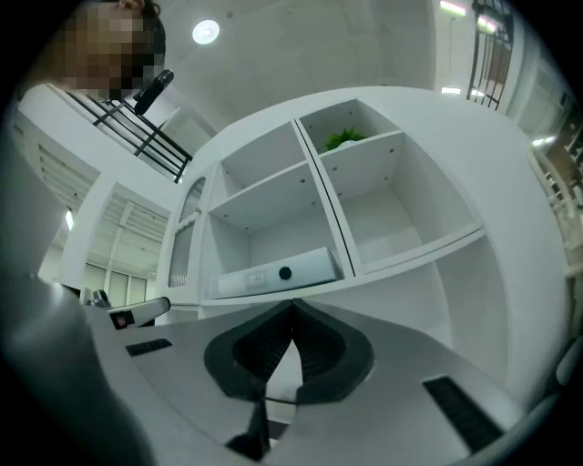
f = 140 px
From the green plant near (344, 138), how far is the white box near (272, 270)?
A: 48.8 centimeters
B: 209.2 centimeters
C: 23.6 centimeters
D: 101.1 centimeters
A
If you measured straight from point (234, 283) to point (297, 105) with a ruler, what would you get?
A: 162.9 centimeters
B: 232.9 centimeters
A
depth of the green plant near (344, 138)
A: 41.4 centimeters
B: 28.3 centimeters
A
Distance, point (295, 254) to point (273, 120)?
A: 131.7 centimeters
B: 32.6 centimeters
C: 65.6 centimeters
D: 264.5 centimeters
A
Which lies at a shorter distance from the camera: point (295, 254) or the white box near (272, 270)?
A: point (295, 254)
B: the white box near (272, 270)
B
How far apart are point (250, 203) and point (339, 163) in real space, point to point?
A: 63.9 centimeters
B: 44.7 centimeters
C: 31.2 centimeters
C
If I'm looking through this camera, how far away is point (176, 286)?
A: 96.0 centimeters
B: 61.1 centimeters
C: 38.9 centimeters
C
